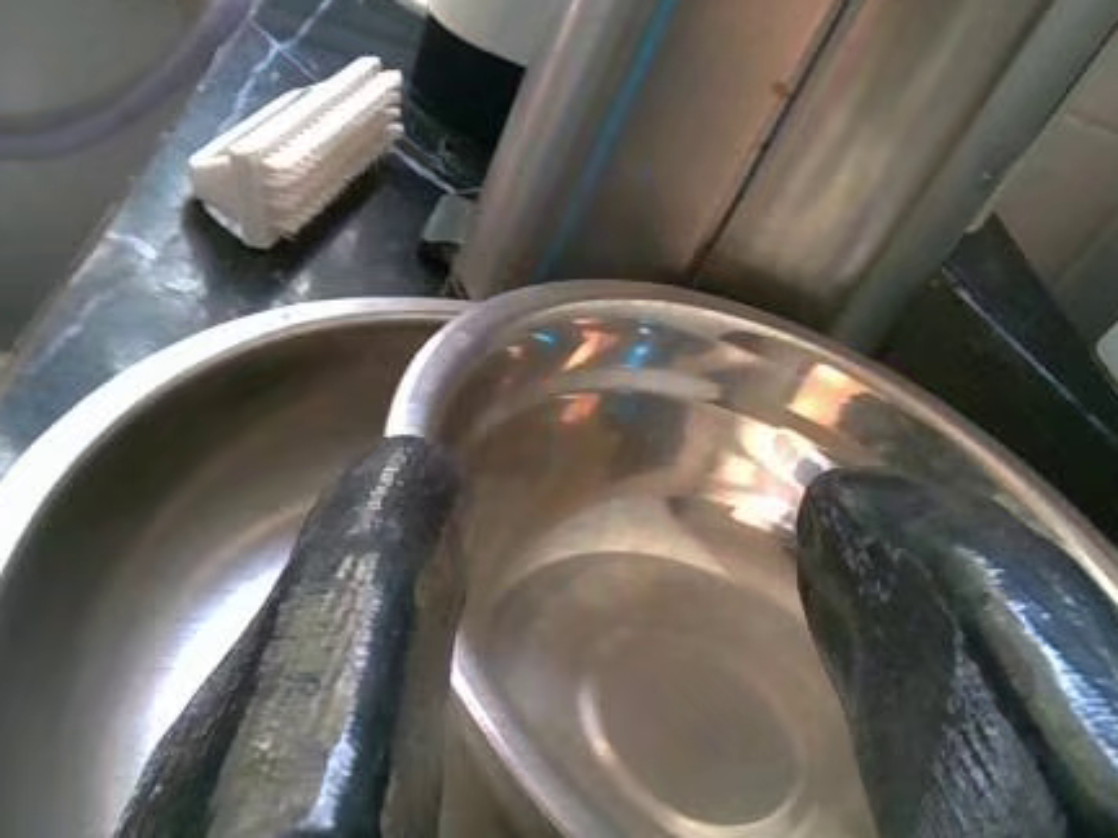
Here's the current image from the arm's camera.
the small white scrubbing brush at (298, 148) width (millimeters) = 30
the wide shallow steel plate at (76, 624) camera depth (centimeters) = 15
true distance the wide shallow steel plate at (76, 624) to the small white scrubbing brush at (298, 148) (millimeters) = 151
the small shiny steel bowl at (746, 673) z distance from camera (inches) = 8
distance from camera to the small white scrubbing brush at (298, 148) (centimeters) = 26
